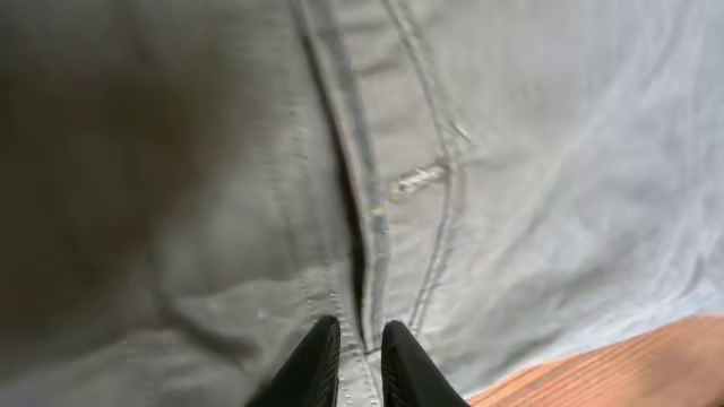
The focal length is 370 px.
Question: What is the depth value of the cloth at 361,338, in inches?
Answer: ~6in

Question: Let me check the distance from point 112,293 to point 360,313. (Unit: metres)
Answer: ~0.09m

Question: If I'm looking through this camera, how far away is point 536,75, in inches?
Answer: ~6in

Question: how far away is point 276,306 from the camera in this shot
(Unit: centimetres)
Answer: ~13cm

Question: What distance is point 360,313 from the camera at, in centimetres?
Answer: ~15cm

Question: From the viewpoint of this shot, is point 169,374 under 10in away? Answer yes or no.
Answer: Yes

